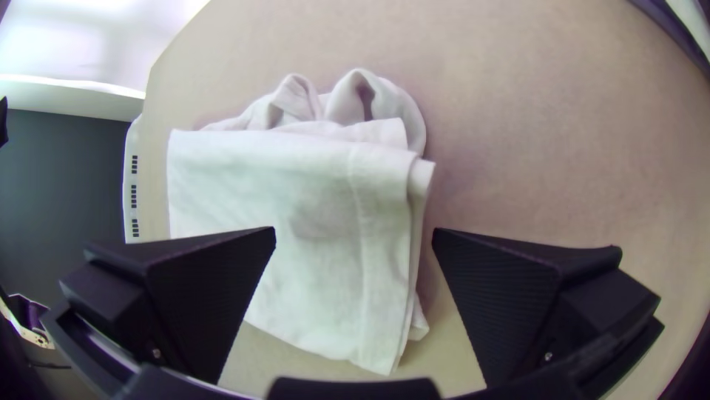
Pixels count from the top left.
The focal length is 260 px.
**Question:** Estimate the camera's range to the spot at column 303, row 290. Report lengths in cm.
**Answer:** approximately 14cm

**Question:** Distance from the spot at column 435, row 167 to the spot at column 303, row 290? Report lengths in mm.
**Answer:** approximately 108mm

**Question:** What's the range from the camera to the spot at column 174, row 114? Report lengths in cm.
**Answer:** approximately 34cm

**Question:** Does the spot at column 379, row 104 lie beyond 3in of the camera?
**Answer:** yep

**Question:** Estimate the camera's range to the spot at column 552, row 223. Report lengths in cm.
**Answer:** approximately 10cm

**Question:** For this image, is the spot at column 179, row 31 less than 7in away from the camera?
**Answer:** nope

